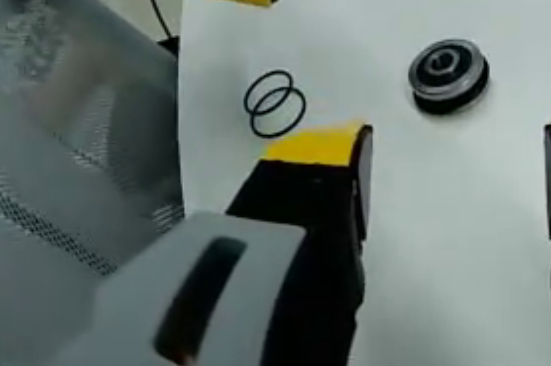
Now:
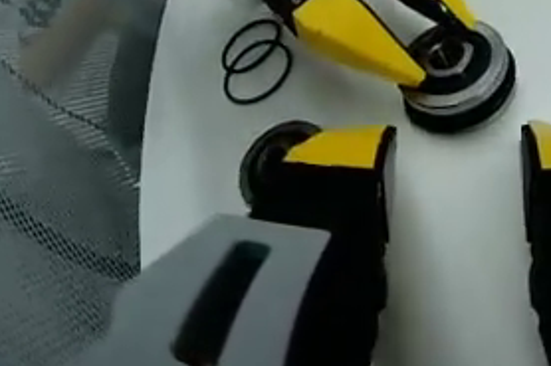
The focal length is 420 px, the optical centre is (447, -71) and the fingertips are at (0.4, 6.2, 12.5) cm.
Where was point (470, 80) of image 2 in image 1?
[448, 79]
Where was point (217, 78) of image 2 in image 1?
[242, 119]
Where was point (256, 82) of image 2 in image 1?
[278, 120]
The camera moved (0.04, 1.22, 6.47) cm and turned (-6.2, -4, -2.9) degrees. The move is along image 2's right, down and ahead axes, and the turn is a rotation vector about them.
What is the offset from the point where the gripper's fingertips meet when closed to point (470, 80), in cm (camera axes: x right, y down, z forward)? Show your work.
In image 1: (448, 79)
Lens distortion: too large to triangulate
Depth ≈ 13.2 cm
Right of the camera ≈ 0.8 cm
Down from the camera ≈ 5.0 cm
Offset = (right, down, depth) − fingertips = (0.8, 5.0, 13.2) − (0.4, 6.2, 12.5) = (0.4, -1.2, 0.7) cm
Would the fingertips close on that exact spot? maybe
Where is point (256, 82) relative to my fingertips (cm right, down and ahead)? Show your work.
In image 1: (278, 120)
Lens distortion: too large to triangulate
Depth ≈ 18.9 cm
Right of the camera ≈ -9.8 cm
Down from the camera ≈ 7.8 cm
Offset = (right, down, depth) − fingertips = (-9.8, 7.8, 18.9) − (0.4, 6.2, 12.5) = (-10.2, 1.6, 6.4) cm
Would the fingertips close on that exact spot? no
